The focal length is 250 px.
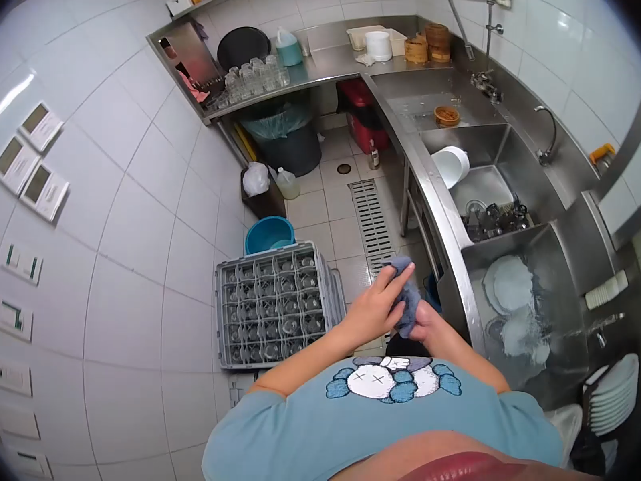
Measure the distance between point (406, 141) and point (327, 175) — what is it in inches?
47.27

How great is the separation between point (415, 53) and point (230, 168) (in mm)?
1385

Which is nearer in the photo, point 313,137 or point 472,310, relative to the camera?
point 472,310

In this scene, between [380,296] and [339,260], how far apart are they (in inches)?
48.53

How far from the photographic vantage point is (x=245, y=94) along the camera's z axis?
1227mm

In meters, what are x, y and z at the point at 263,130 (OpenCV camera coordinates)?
(-0.373, -0.727, 1.481)

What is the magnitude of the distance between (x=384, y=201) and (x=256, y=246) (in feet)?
3.159

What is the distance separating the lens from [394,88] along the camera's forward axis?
1304mm

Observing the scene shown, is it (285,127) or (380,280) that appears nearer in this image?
(380,280)

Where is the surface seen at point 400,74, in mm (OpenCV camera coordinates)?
(526, -1067, 1269)

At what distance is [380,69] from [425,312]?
147.8 centimetres

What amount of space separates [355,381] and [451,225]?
531 millimetres

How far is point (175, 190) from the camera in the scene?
89.9 cm

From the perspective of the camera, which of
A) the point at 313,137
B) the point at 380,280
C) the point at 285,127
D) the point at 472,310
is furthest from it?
the point at 313,137

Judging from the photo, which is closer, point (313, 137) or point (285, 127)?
point (285, 127)

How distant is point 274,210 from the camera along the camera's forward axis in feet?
5.795

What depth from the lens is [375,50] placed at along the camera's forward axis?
1.165 metres

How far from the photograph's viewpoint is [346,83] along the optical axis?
1.463 metres

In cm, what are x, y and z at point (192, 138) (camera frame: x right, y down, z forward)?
(-65.9, -53.1, 107.3)

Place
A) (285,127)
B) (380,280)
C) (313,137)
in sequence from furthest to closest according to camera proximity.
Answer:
(313,137) → (285,127) → (380,280)

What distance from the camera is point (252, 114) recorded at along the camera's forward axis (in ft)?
5.537

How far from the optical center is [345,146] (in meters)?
2.029

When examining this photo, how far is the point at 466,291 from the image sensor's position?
538 millimetres
